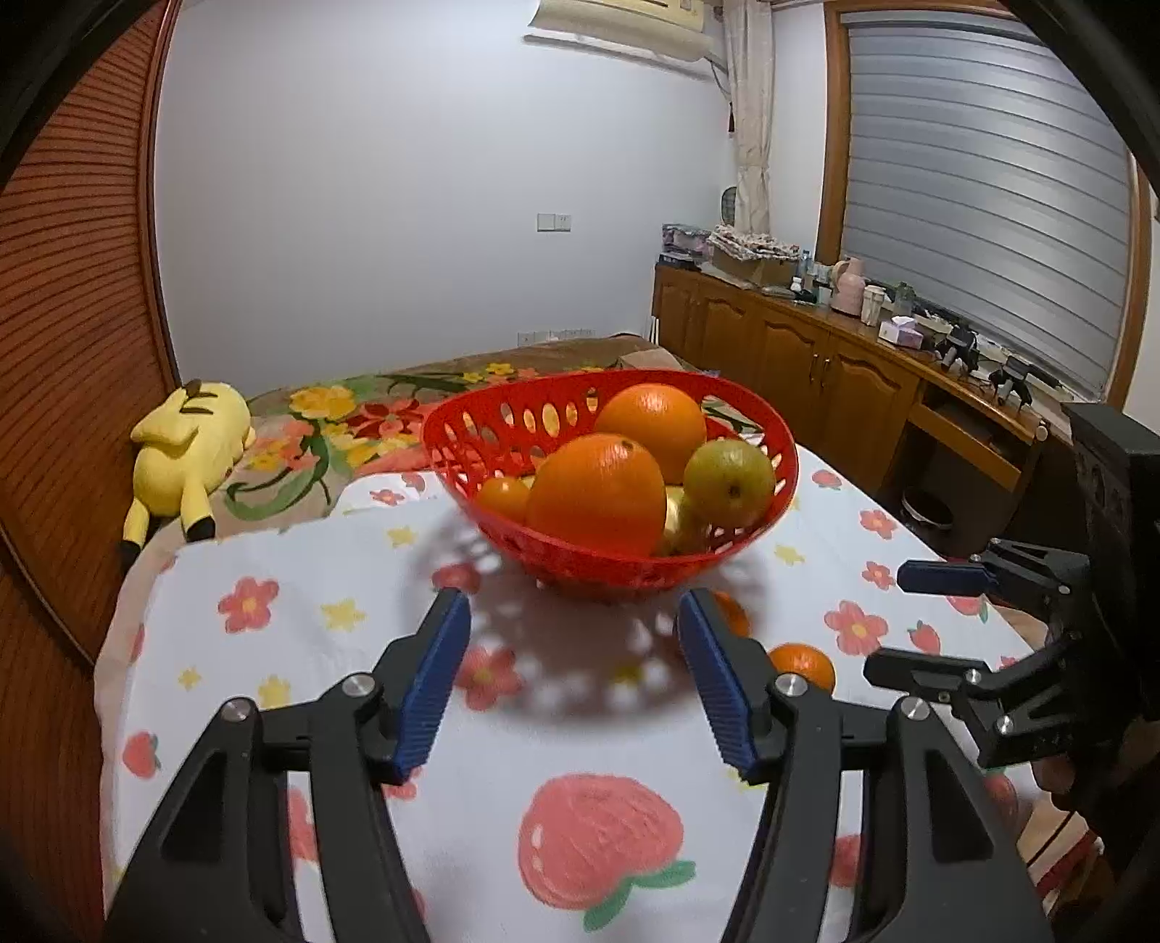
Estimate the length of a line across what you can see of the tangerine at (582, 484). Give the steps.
Real size ≈ 7.0 cm
Edge pixels: (537, 470), (665, 512)
Apparent size = sqrt((665 - 537)^2 + (512 - 470)^2) = 135 px
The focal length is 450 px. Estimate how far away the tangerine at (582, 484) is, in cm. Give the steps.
Depth = focal length * real size / apparent size = 450 * 7.0 / 135 = 23.3 cm
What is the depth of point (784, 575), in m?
0.31
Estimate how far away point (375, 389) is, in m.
1.17
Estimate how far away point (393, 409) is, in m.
1.09
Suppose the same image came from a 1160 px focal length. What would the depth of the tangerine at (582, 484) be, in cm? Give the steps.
Depth = focal length * real size / apparent size = 1160 * 7.0 / 135 = 60.1 cm
